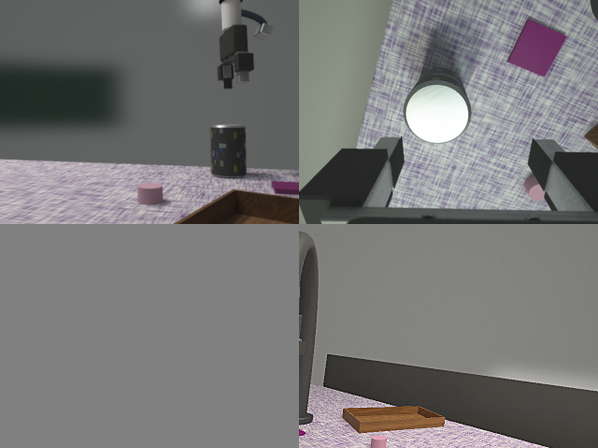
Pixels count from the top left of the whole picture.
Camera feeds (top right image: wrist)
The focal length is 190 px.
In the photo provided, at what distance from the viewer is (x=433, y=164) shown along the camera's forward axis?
0.356m

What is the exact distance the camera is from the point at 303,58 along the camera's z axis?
3.339 ft

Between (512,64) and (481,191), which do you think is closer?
(512,64)

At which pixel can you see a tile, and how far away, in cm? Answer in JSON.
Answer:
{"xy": [536, 48], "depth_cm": 27.7}

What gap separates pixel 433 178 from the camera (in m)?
0.367

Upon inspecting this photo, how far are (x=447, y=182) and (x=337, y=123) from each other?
1029 mm

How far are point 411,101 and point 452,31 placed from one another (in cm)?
13.9

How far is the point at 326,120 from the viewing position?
1.144 m

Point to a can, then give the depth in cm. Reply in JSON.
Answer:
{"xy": [437, 106], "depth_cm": 20.0}

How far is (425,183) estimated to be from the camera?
1.217 ft

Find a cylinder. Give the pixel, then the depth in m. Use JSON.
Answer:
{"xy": [534, 188], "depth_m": 0.347}

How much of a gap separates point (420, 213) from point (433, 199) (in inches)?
13.79

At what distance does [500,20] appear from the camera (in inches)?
10.69

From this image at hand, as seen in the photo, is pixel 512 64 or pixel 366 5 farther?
pixel 366 5

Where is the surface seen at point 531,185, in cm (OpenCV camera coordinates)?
(15.3, 13.5, 34.9)

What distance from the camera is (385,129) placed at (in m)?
0.330

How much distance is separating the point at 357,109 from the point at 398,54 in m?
0.957

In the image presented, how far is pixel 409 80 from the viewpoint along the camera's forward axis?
0.986ft

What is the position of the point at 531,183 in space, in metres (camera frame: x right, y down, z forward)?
(0.154, 0.132, 0.353)

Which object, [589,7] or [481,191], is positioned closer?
[589,7]
